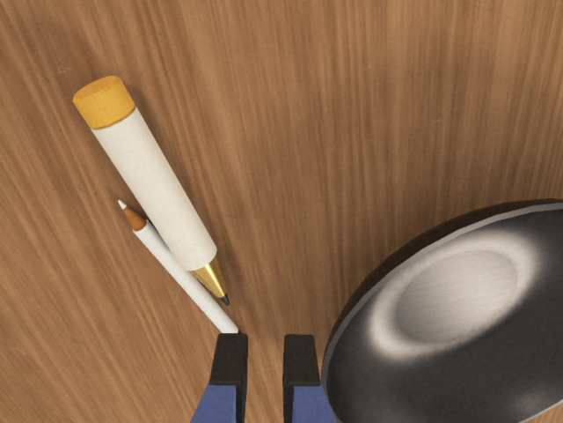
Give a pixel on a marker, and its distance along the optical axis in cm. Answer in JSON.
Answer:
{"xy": [149, 177], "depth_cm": 16.1}

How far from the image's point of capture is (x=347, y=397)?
242 millimetres

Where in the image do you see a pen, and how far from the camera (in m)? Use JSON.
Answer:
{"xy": [177, 270], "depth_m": 0.198}

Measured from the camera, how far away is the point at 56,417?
25.0 cm

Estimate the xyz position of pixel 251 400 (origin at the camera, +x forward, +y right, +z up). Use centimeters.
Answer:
(27.3, -1.8, -11.3)

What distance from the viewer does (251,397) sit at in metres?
0.271

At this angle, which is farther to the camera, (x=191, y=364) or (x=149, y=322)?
(x=191, y=364)

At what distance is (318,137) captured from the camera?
182 millimetres

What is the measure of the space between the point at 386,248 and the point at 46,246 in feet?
0.502

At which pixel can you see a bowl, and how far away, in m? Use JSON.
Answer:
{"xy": [456, 324], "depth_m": 0.260}

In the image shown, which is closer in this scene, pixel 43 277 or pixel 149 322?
pixel 43 277

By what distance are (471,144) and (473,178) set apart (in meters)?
0.019

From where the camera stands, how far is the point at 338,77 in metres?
0.170

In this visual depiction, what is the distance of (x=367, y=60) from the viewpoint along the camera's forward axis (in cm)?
16.8

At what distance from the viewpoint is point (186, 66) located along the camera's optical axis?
0.517 ft

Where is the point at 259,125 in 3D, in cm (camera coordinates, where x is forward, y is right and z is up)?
(17.5, -0.9, 3.3)

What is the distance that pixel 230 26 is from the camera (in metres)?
0.153

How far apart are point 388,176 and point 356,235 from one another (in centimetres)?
3.3

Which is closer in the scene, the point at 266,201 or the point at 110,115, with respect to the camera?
the point at 110,115

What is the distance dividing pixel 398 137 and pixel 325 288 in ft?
0.280
